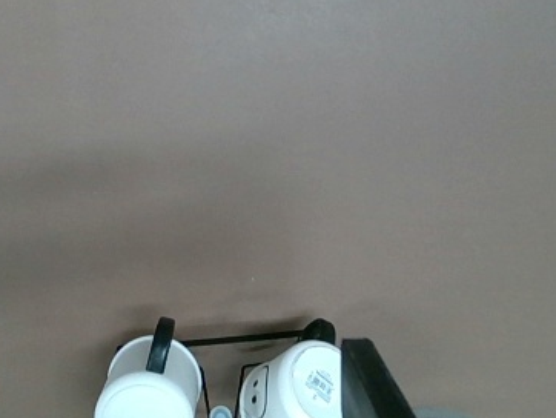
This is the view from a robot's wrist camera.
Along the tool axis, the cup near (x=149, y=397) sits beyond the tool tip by 12.9 inches.
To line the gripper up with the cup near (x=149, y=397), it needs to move 1.4 inches to the left.
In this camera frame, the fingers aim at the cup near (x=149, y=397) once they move down.
